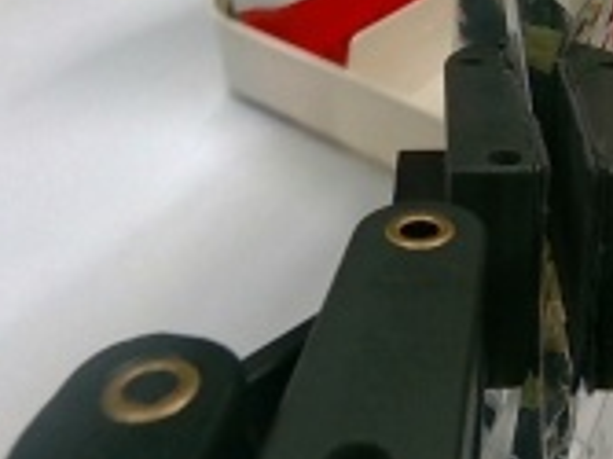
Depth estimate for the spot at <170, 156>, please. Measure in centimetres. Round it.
39 cm.
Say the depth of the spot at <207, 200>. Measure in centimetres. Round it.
37 cm.
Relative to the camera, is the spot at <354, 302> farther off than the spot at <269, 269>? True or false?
False.
